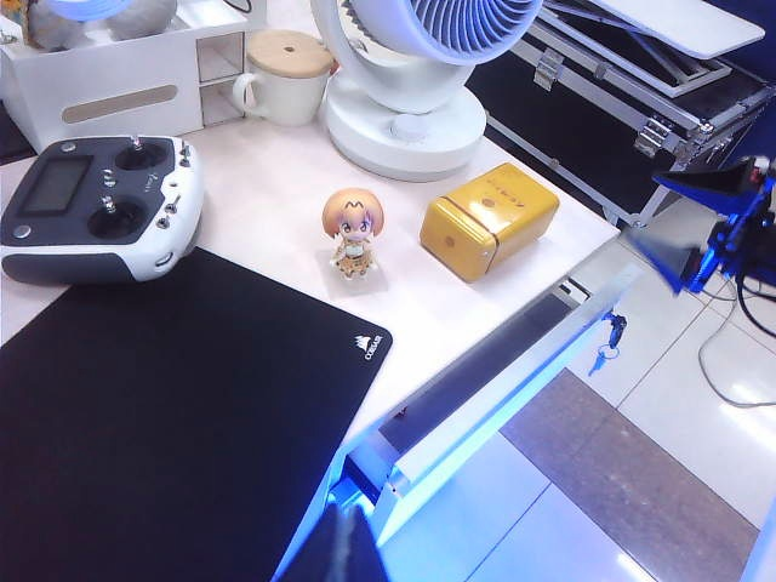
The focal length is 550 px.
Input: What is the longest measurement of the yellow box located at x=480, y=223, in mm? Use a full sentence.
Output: The overall length of the yellow box located at x=480, y=223 works out to 143 mm.
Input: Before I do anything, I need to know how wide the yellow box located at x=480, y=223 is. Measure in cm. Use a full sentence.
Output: In reality, the yellow box located at x=480, y=223 is 8.9 cm wide.
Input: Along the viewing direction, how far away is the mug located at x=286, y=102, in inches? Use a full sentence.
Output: Relative to the camera, the mug located at x=286, y=102 sits at a depth of 26.3 in.
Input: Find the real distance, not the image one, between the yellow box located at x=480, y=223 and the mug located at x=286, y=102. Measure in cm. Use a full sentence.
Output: The mug located at x=286, y=102 lies at a distance from the yellow box located at x=480, y=223 of about 29.6 cm.
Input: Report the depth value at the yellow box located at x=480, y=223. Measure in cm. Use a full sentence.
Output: Looking through the camera, the yellow box located at x=480, y=223 is about 55.0 cm away.
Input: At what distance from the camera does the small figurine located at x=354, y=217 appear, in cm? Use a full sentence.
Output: The z-distance from the camera to the small figurine located at x=354, y=217 is 48.0 cm.
